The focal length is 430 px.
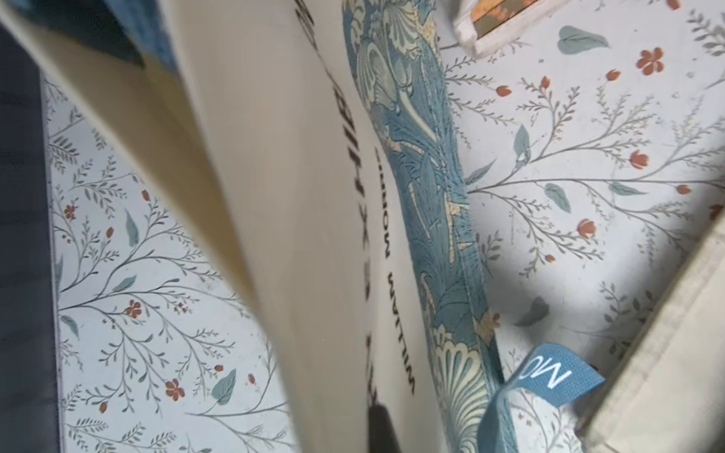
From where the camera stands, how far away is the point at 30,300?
0.428 m

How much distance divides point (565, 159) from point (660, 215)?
0.067m

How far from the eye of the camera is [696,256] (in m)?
0.264

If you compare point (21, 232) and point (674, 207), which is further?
point (21, 232)

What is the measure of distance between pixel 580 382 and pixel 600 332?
5.2 centimetres

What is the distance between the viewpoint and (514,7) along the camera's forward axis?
11.28 inches

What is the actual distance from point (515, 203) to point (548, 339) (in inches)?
3.59

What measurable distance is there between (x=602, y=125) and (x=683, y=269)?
95 millimetres

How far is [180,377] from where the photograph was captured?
38.9 cm

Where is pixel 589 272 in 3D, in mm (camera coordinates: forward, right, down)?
(302, 153, 28)

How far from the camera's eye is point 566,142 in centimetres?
29.5

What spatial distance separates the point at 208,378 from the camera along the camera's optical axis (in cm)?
38.2

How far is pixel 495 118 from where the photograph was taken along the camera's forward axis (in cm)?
30.4

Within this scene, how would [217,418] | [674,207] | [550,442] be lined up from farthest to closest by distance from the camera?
[217,418]
[550,442]
[674,207]

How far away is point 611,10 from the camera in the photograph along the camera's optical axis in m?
0.279

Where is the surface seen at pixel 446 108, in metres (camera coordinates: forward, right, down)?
(0.299, 0.058, -0.078)

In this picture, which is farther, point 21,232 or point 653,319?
point 21,232

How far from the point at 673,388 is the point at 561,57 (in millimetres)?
202

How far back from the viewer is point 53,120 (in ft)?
1.288

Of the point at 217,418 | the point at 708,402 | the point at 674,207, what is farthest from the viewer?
the point at 217,418

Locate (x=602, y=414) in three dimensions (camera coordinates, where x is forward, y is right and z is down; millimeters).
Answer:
(276, 144, 104)

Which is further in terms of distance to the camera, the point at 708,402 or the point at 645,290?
the point at 645,290

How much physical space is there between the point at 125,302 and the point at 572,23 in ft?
1.373
